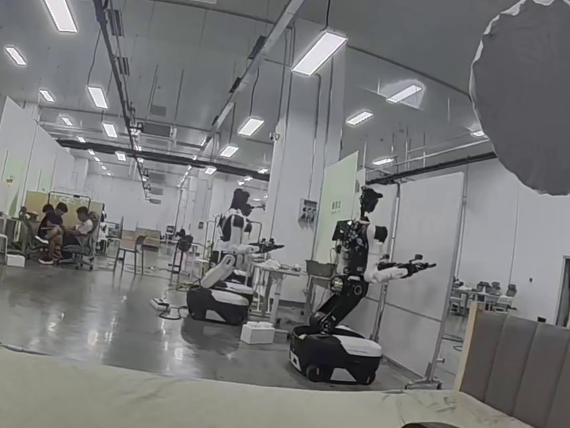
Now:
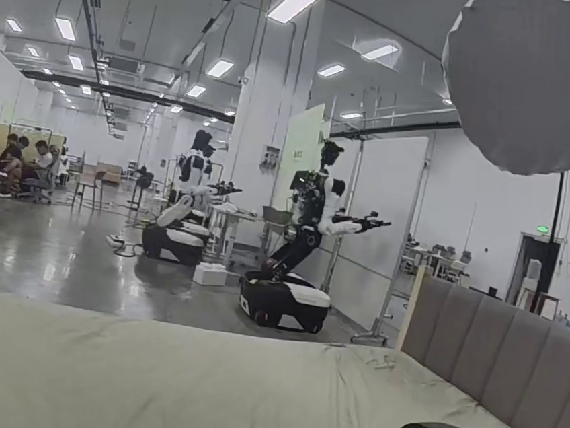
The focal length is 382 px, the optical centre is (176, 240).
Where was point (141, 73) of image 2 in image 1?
[173, 136]
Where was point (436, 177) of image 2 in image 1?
[474, 213]
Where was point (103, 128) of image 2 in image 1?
[139, 193]
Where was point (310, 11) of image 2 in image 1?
[333, 61]
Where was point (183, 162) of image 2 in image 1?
[222, 222]
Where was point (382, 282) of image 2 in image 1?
[432, 325]
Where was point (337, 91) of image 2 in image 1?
[367, 137]
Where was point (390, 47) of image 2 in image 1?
[413, 87]
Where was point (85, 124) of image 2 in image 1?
[121, 190]
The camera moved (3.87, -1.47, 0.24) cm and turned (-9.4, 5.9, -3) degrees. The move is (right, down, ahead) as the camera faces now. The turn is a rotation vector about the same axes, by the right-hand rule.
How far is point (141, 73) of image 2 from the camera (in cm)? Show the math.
Same point in image 1: (173, 136)
Lens distortion: too large to triangulate
Depth by eye ≈ 832.4 cm
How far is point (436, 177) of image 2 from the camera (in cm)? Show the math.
Same point in image 1: (474, 213)
Lens distortion: too large to triangulate
Depth by eye ≈ 949.1 cm
